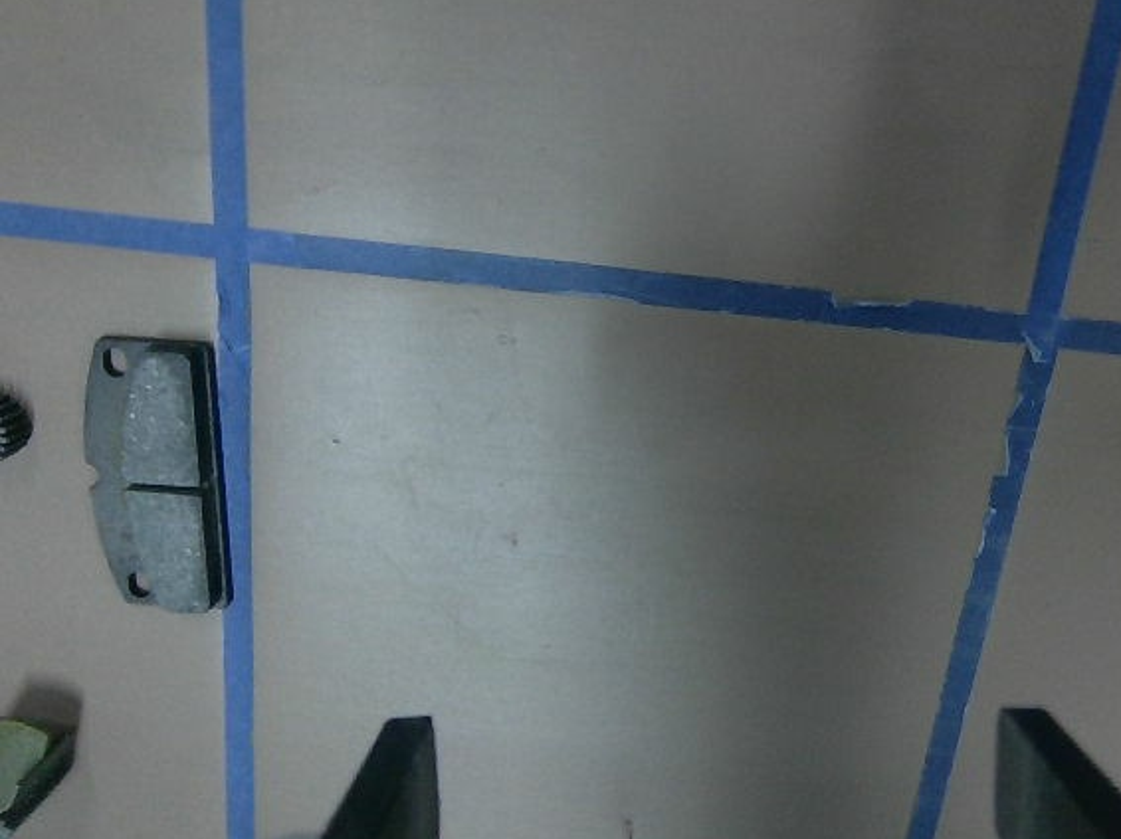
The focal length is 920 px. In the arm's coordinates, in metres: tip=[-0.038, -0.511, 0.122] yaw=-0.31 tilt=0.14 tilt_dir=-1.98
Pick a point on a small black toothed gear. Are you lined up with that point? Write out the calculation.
Small black toothed gear: pixel (14, 420)
Going straight down, the gripper lands at: (686, 480)
Offset right in the picture ≈ -0.207 m
Offset up in the picture ≈ 0.024 m
Picture right, in the arm's axes = (cos(yaw), sin(yaw)) = (cos(-0.31), sin(-0.31)) = (0.952, -0.305)
Picture up, in the arm's axes = (-sin(yaw), cos(yaw)) = (0.305, 0.952)
Move = offset right · picture right + offset up · picture up = -0.207 · (0.952, -0.305) + 0.024 · (0.305, 0.952) = (-0.190, 0.086) m
Target = tip + move = (-0.038, -0.511) + (-0.190, 0.086) = (-0.228, -0.425) m
Length of the move = √((-0.190)² + 0.086²) = 0.209 m
Lined up (within 0.02 m)? 0.209 ≥ 0.02, so no
